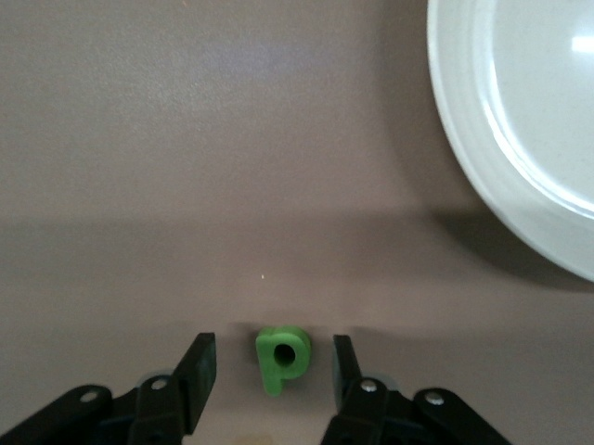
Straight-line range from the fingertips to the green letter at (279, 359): 1 cm.
